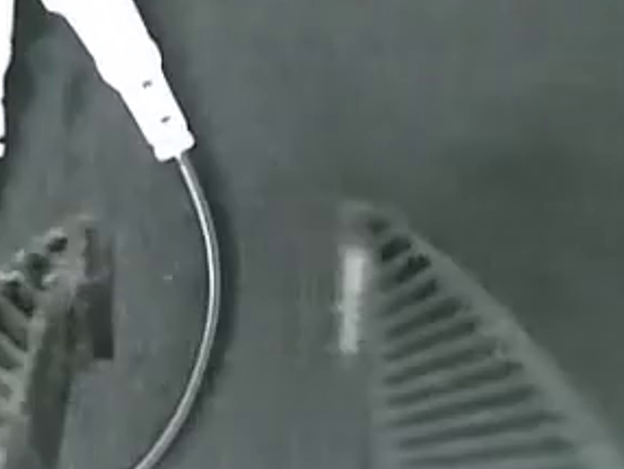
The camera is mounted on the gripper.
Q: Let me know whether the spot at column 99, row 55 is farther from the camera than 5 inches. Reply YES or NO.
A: YES
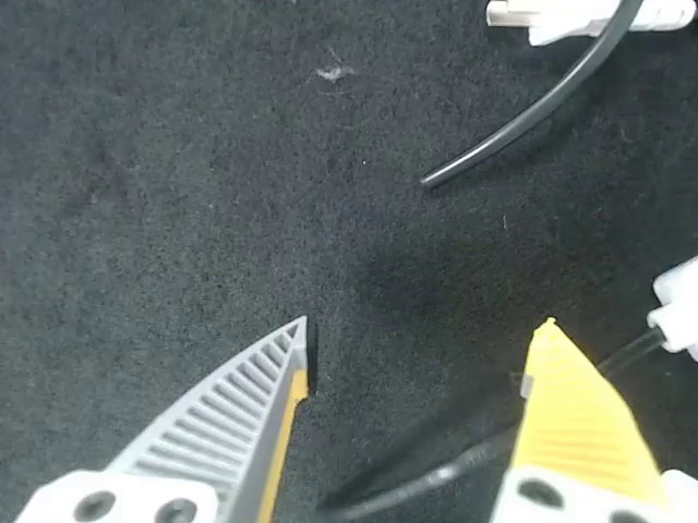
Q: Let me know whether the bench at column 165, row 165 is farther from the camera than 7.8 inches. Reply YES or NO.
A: NO
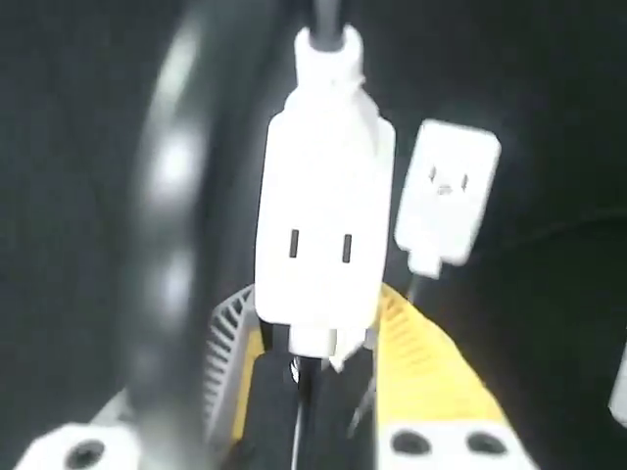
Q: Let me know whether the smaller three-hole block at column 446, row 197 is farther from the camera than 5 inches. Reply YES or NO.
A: YES
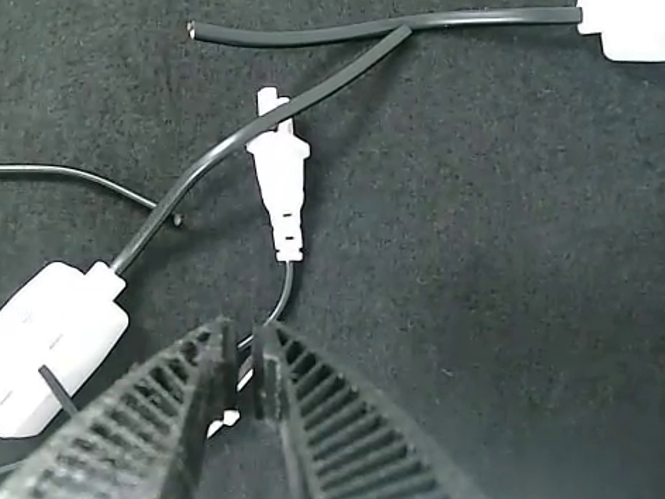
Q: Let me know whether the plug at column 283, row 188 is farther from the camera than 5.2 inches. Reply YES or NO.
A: YES
